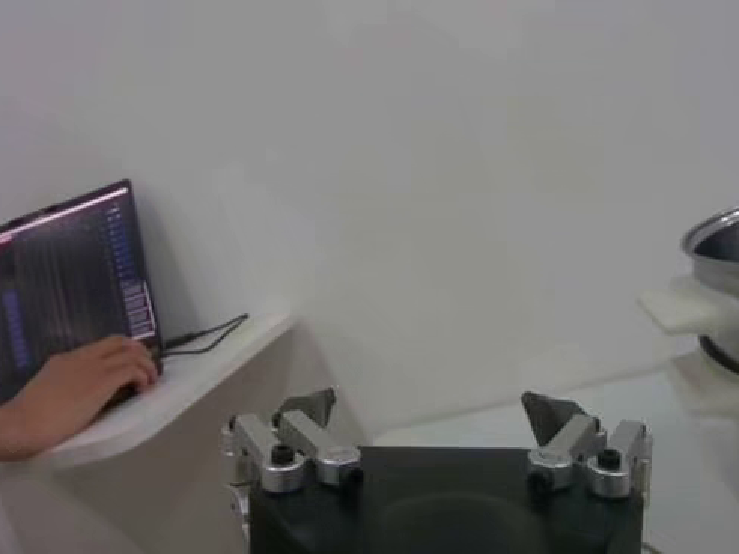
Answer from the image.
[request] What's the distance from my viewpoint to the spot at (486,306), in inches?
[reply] 25.0
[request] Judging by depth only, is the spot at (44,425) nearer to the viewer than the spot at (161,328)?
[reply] Yes
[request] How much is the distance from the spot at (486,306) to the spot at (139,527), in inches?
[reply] 27.4
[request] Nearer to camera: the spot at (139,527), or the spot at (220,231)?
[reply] spot at (220,231)
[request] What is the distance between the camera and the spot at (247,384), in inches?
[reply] 29.6
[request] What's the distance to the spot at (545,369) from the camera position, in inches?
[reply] 24.6
